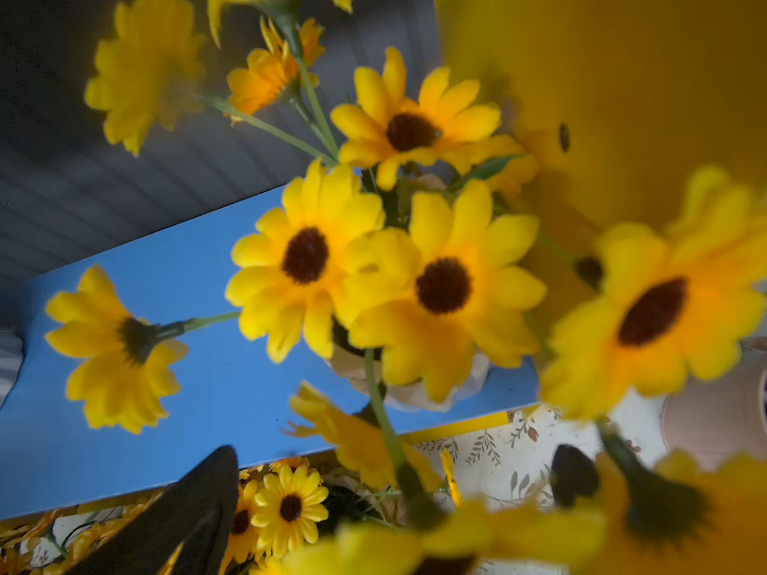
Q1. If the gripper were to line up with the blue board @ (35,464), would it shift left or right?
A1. Left

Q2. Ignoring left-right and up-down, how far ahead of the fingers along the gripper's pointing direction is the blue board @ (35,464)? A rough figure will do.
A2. 9 centimetres

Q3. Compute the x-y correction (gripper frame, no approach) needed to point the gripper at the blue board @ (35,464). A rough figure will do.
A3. Left 26 centimetres / down 12 centimetres

